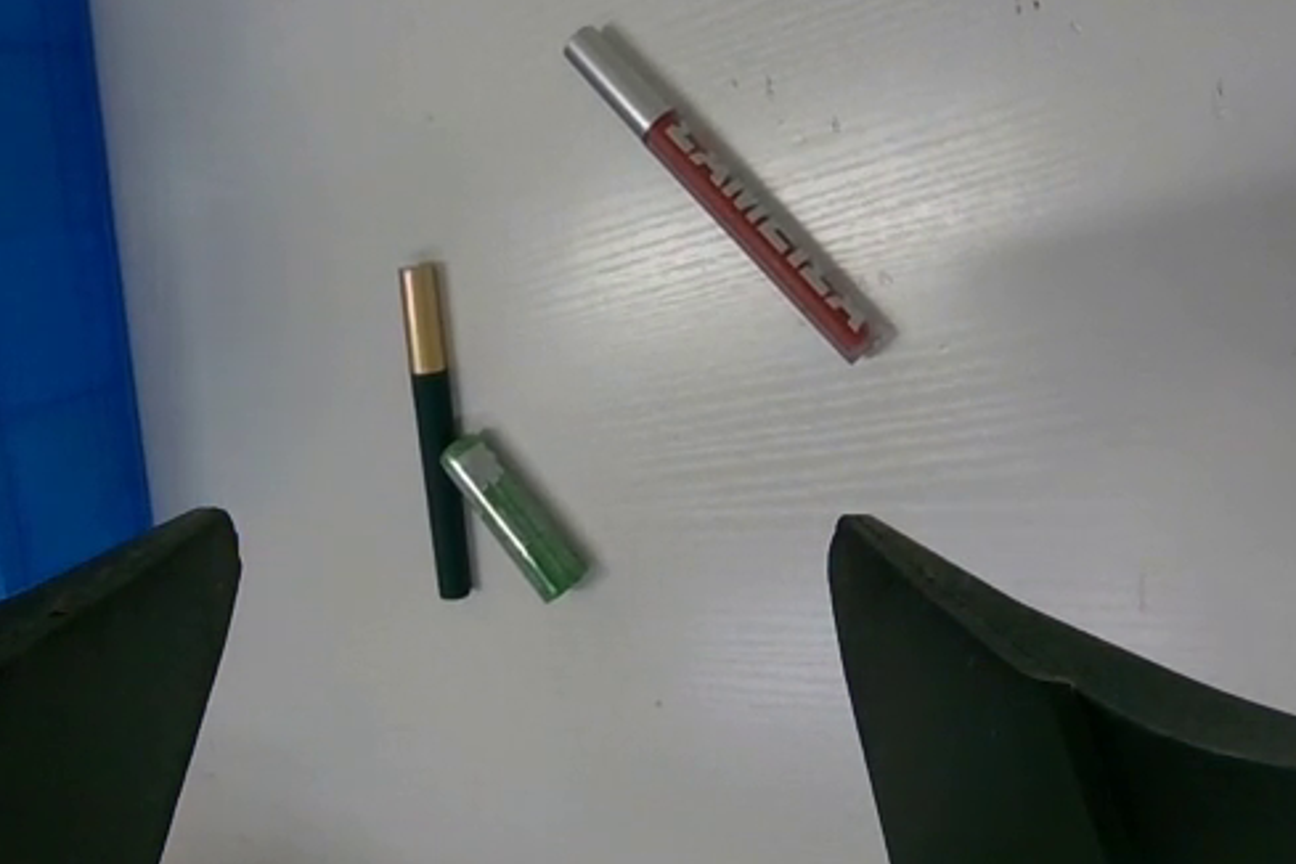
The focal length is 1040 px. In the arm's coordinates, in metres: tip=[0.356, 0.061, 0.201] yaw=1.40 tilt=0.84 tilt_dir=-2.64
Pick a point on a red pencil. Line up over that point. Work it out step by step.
Red pencil: pixel (722, 197)
Where the gripper would land: (923, 337)
Gap right in the image ≈ -0.058 m
Gap up in the image ≈ 0.038 m
Image right, in the arm's axes = (cos(yaw), sin(yaw)) = (cos(1.40), sin(1.40)) = (0.170, 0.985)
Image up, in the arm's axes = (-sin(yaw), cos(yaw)) = (-0.985, 0.170)
Move = gap right × image right + gap up × image up = -0.058 × (0.170, 0.985) + 0.038 × (-0.985, 0.170) = (-0.047, -0.051) m
Target = tip + move = (0.356, 0.061) + (-0.047, -0.051) = (0.309, 0.010) m
Length of the move = √((-0.047)² + (-0.051)²) = 0.069 m
Lined up before the move (within 0.02 m)? 0.069 ≥ 0.02, so no
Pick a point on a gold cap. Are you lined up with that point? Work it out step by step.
Gold cap: pixel (422, 319)
Where the gripper would land: (923, 337)
Gap right in the image ≈ -0.179 m
Gap up in the image ≈ -0.011 m
Image right, in the arm's axes = (cos(yaw), sin(yaw)) = (cos(1.40), sin(1.40)) = (0.170, 0.985)
Image up, in the arm's axes = (-sin(yaw), cos(yaw)) = (-0.985, 0.170)
Move = gap right × image right + gap up × image up = -0.179 × (0.170, 0.985) + (-0.011) × (-0.985, 0.170) = (-0.020, -0.178) m
Target = tip + move = (0.356, 0.061) + (-0.020, -0.178) = (0.336, -0.117) m
Length of the move = √((-0.020)² + (-0.178)²) = 0.179 m
Lined up (within 0.02 m)? 0.179 ≥ 0.02, so no
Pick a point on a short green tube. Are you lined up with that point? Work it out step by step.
Short green tube: pixel (518, 523)
Where the gripper would land: (923, 337)
Gap right in the image ≈ -0.135 m
Gap up in the image ≈ -0.081 m
Image right, in the arm's axes = (cos(yaw), sin(yaw)) = (cos(1.40), sin(1.40)) = (0.170, 0.985)
Image up, in the arm's axes = (-sin(yaw), cos(yaw)) = (-0.985, 0.170)
Move = gap right × image right + gap up × image up = -0.135 × (0.170, 0.985) + (-0.081) × (-0.985, 0.170) = (0.057, -0.147) m
Target = tip + move = (0.356, 0.061) + (0.057, -0.147) = (0.413, -0.086) m
Length of the move = √(0.057² + (-0.147)²) = 0.158 m
Lined up (within 0.02 m)? 0.158 ≥ 0.02, so no
